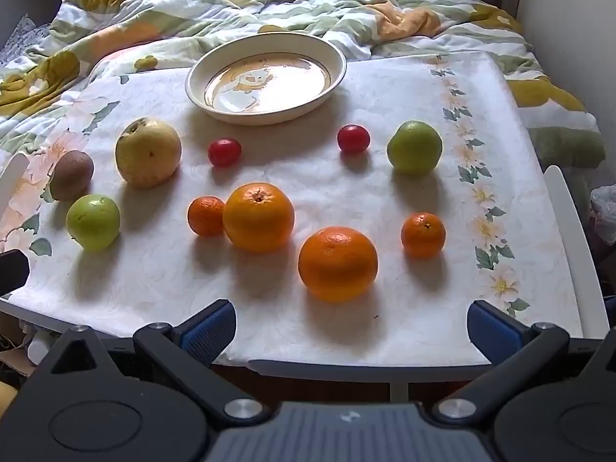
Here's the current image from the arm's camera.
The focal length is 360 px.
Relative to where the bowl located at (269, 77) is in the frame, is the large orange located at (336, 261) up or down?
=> down
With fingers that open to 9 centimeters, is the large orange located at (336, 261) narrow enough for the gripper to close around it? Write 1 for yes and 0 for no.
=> 1
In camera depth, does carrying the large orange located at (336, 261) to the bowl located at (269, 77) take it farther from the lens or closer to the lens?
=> farther
